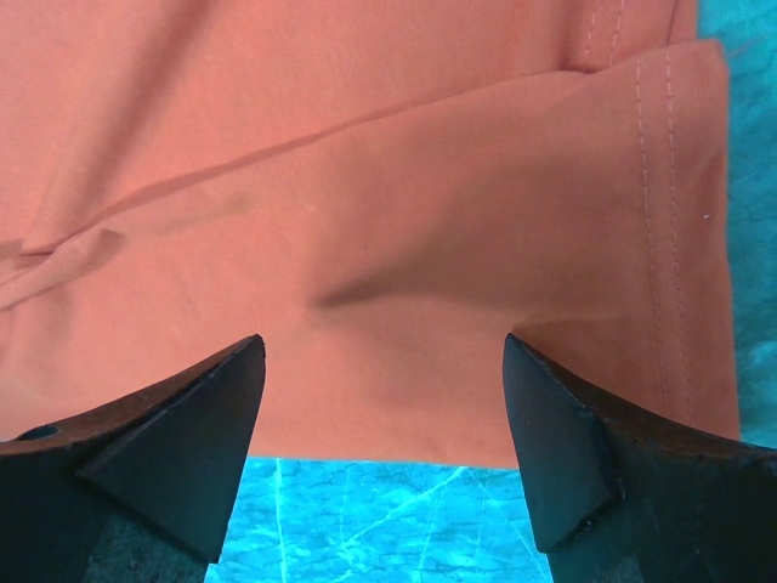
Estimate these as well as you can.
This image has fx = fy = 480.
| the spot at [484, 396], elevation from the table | 0.00 meters |
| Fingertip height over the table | 0.02 meters |
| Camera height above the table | 0.14 meters |
